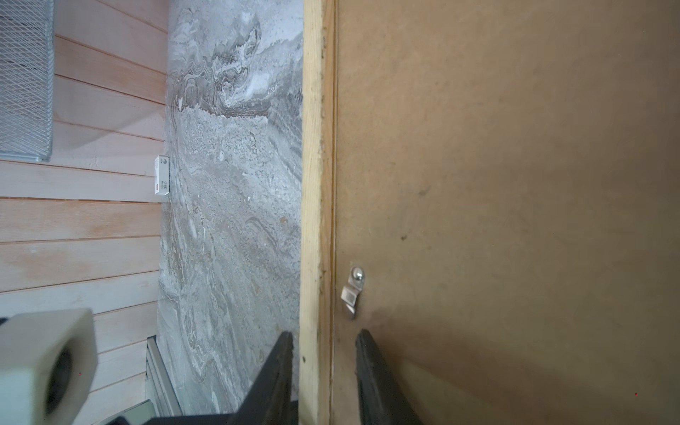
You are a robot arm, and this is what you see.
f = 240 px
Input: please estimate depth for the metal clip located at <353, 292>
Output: 10.5 centimetres
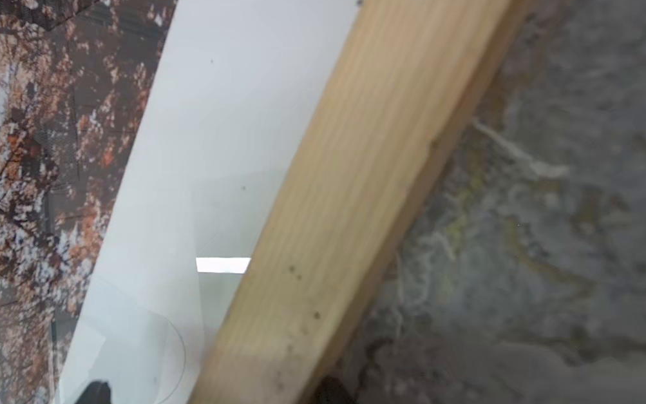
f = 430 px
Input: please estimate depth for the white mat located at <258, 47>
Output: 9.6 centimetres
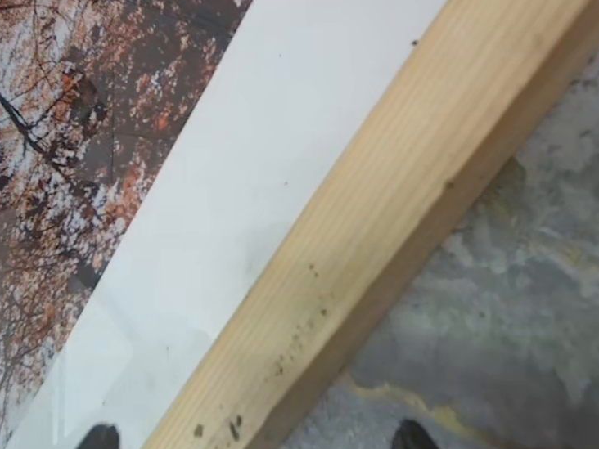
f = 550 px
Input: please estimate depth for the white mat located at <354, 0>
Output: 12.1 centimetres
